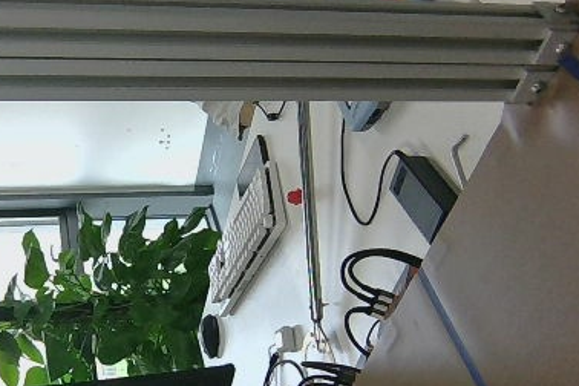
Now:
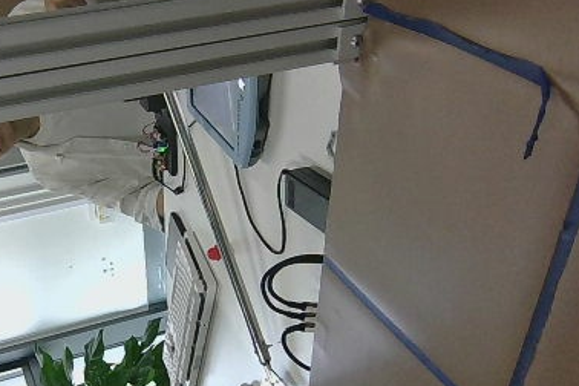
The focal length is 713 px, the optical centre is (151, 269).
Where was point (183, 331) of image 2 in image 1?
[238, 254]
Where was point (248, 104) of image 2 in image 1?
hidden
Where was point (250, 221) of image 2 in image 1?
[342, 178]
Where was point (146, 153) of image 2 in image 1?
hidden
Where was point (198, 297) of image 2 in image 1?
[264, 231]
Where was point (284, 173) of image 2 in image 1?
[396, 154]
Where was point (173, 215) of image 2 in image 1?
[260, 138]
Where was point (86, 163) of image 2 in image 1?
hidden
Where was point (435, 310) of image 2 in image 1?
[523, 371]
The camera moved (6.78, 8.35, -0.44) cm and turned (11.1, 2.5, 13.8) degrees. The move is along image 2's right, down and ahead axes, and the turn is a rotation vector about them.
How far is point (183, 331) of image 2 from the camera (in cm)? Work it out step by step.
In image 1: (238, 254)
Lens distortion: small
With the camera's turn undone = (238, 254) rotated by (-11.1, -2.5, -13.8) degrees = (218, 375)
Parallax in y = 375 − 331 = 44 px
Pixels from centre = 375 − 269 = 106 px
Depth = (focal length × move down − pixels from centre × move ahead) / parallax = (713 × 8.35 − 106 × (-0.44)) / 44 = (5953.55 − (-46.64)) / 44 = 6000.19 / 44 = 136.4 cm
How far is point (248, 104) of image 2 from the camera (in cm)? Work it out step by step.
In image 1: hidden, so can't triangulate
Depth by eye ≈ 86.9 cm
